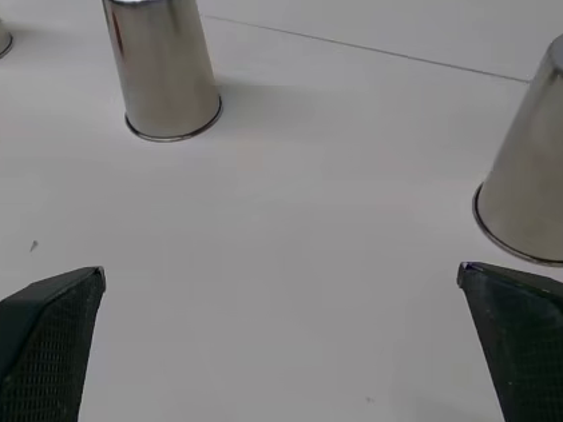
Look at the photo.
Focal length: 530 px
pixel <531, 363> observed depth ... 8.2 cm.
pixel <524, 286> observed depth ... 8.7 cm.
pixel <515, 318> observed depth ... 8.8 cm.
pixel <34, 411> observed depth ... 6.4 cm.
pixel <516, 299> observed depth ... 8.8 cm.
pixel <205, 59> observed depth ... 29.0 cm.
